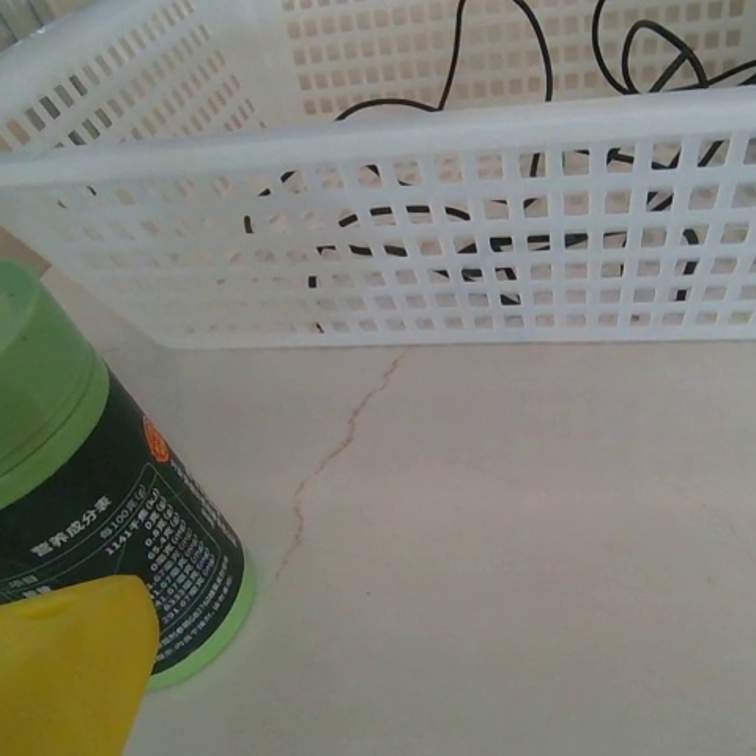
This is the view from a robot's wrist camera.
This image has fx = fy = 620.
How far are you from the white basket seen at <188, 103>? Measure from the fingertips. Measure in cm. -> Straight-line range from the fingertips to the white basket seen at <188, 103>: 30.5 cm.
